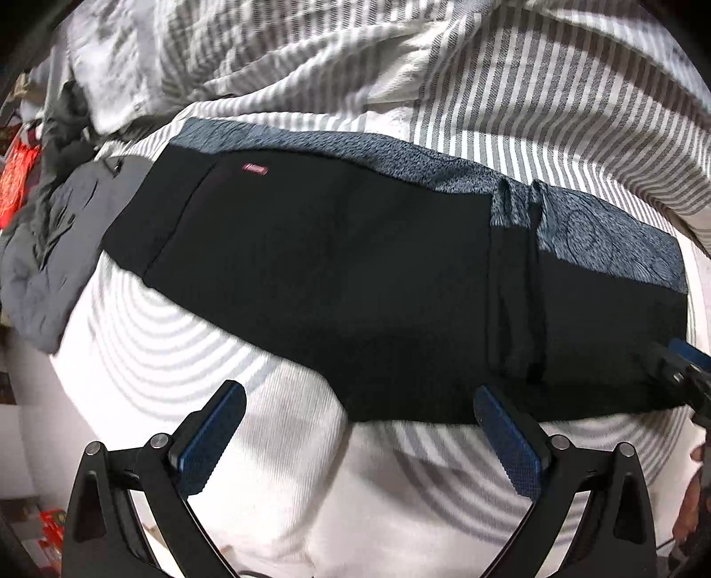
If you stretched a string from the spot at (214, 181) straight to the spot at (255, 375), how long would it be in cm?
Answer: Roughly 17.0cm.
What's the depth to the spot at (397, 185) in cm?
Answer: I'd estimate 20.2cm.
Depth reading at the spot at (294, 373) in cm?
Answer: Close to 18.9cm.
